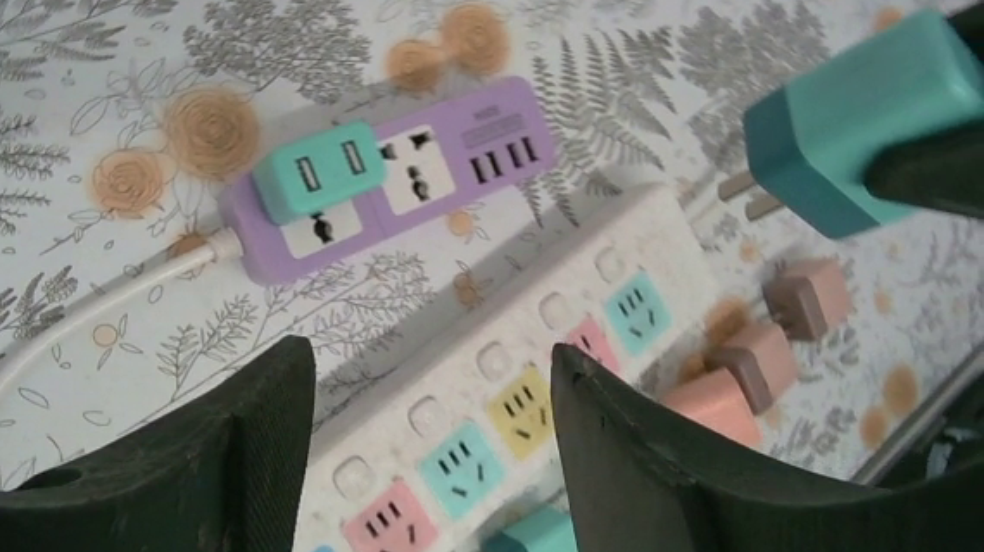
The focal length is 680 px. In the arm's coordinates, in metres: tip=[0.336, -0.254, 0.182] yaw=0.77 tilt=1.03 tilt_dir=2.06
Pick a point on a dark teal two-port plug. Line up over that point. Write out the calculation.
Dark teal two-port plug: at (908, 85)
Spot straight below the gripper: (274, 343)
Error right in the picture ≈ 0.085 m
Error up in the picture ≈ 0.056 m
Picture right, in the arm's axes = (cos(yaw), sin(yaw)) = (cos(0.77), sin(0.77)) = (0.718, 0.696)
Picture up, in the arm's axes = (-sin(yaw), cos(yaw)) = (-0.696, 0.718)
Move = error right × picture right + error up × picture up = 0.085 × (0.718, 0.696) + 0.056 × (-0.696, 0.718) = (0.022, 0.099) m
New position = tip + move = (0.336, -0.254) + (0.022, 0.099) = (0.358, -0.155) m
Length of the move = √(0.022² + 0.099²) = 0.101 m
Lined up already (within 0.02 m)? 0.101 ≥ 0.02, so no
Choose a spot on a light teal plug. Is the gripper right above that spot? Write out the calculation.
Light teal plug: at (334, 164)
Spot straight below the gripper: (274, 343)
Error right in the picture ≈ 0.003 m
Error up in the picture ≈ 0.065 m
Picture right, in the arm's axes = (cos(yaw), sin(yaw)) = (cos(0.77), sin(0.77)) = (0.718, 0.696)
Picture up, in the arm's axes = (-sin(yaw), cos(yaw)) = (-0.696, 0.718)
Move = error right × picture right + error up × picture up = 0.003 × (0.718, 0.696) + 0.065 × (-0.696, 0.718) = (-0.043, 0.049) m
New position = tip + move = (0.336, -0.254) + (-0.043, 0.049) = (0.293, -0.205) m
Length of the move = √((-0.043)² + 0.049²) = 0.065 m
Lined up (within 0.02 m)? 0.065 ≥ 0.02, so no
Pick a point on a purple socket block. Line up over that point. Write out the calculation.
Purple socket block: at (491, 137)
Spot straight below the gripper: (274, 343)
Error right in the picture ≈ 0.093 m
Error up in the picture ≈ 0.099 m
Picture right, in the arm's axes = (cos(yaw), sin(yaw)) = (cos(0.77), sin(0.77)) = (0.718, 0.696)
Picture up, in the arm's axes = (-sin(yaw), cos(yaw)) = (-0.696, 0.718)
Move = error right × picture right + error up × picture up = 0.093 × (0.718, 0.696) + 0.099 × (-0.696, 0.718) = (-0.002, 0.136) m
New position = tip + move = (0.336, -0.254) + (-0.002, 0.136) = (0.334, -0.118) m
Length of the move = √((-0.002)² + 0.136²) = 0.136 m
Lined up already (within 0.02 m)? 0.136 ≥ 0.02, so no
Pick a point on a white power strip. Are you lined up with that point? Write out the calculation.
White power strip: at (415, 466)
Spot straight below the gripper: (274, 343)
Error right in the picture ≈ 0.058 m
Error up in the picture ≈ -0.054 m
Picture right, in the arm's axes = (cos(yaw), sin(yaw)) = (cos(0.77), sin(0.77)) = (0.718, 0.696)
Picture up, in the arm's axes = (-sin(yaw), cos(yaw)) = (-0.696, 0.718)
Move = error right × picture right + error up × picture up = 0.058 × (0.718, 0.696) + (-0.054) × (-0.696, 0.718) = (0.079, 0.002) m
New position = tip + move = (0.336, -0.254) + (0.079, 0.002) = (0.415, -0.252) m
Length of the move = √(0.079² + 0.002²) = 0.079 m
Lined up (within 0.02 m)? 0.079 ≥ 0.02, so no
